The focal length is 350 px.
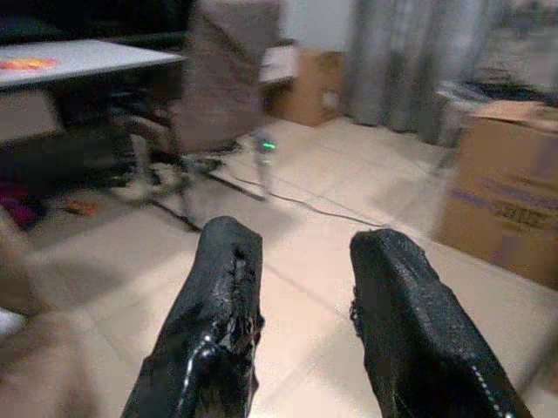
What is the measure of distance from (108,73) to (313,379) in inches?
38.13

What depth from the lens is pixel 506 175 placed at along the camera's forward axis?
3.445 feet

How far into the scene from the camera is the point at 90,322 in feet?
3.317

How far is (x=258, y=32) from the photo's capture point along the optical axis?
1.057 meters

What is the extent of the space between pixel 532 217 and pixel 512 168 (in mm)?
163

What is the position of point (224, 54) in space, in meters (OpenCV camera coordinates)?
(-0.160, -0.444, 1.038)

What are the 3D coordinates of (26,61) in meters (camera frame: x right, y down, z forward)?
(-0.732, -0.418, 1.024)

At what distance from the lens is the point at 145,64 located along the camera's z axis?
0.994 metres

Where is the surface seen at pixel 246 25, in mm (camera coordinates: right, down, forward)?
(-94, -519, 1017)

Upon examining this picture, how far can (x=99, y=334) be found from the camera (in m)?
0.980

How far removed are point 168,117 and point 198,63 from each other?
206mm

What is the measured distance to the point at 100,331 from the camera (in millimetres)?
990

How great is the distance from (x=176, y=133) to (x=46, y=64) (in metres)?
0.393

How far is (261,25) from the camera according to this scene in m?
1.055

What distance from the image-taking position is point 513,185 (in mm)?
1048

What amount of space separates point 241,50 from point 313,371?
92.4 cm

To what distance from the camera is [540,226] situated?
104.8cm

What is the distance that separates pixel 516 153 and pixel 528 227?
0.239 meters
